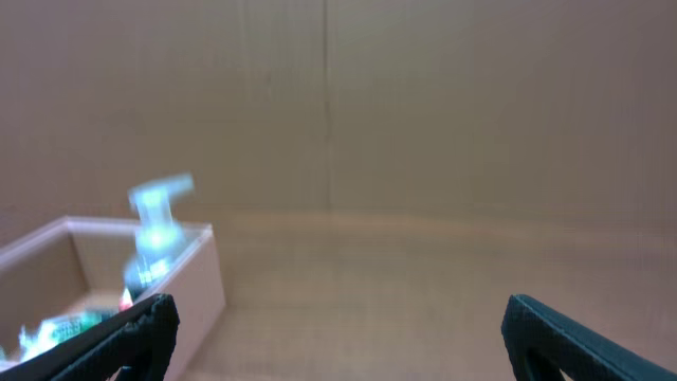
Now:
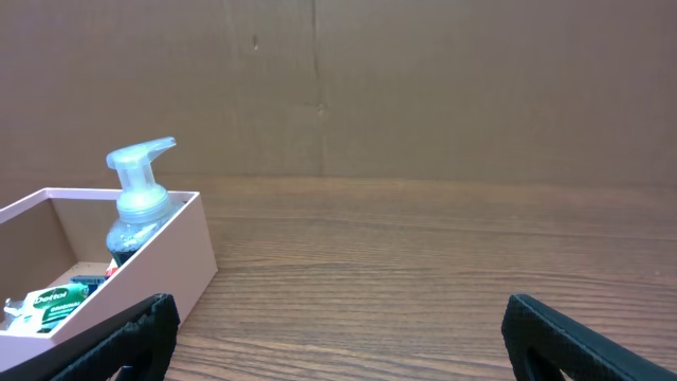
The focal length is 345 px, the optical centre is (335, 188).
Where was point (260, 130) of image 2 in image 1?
[271, 167]
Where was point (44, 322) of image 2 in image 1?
hidden
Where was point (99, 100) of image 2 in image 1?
[119, 134]
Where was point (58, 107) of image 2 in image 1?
[79, 140]
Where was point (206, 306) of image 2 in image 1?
[213, 342]
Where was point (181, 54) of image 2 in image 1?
[199, 94]
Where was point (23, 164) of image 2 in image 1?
[40, 193]
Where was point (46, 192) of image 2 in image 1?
[66, 221]
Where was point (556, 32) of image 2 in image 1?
[555, 81]
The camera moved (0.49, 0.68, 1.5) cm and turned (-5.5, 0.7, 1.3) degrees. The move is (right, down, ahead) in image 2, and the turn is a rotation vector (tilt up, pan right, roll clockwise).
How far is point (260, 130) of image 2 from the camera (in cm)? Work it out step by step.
Match in image 1: (271, 167)
Lens distortion: small
With the camera's turn undone = (271, 167) rotated by (5.5, -0.7, -1.3) degrees = (265, 135)
Shift in x = 265 - 260 = 5 px, too small to triangulate
Depth ≈ 62.4 cm
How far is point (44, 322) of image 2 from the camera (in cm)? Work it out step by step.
Match in image 1: hidden, so can't triangulate
Depth ≈ 30.7 cm
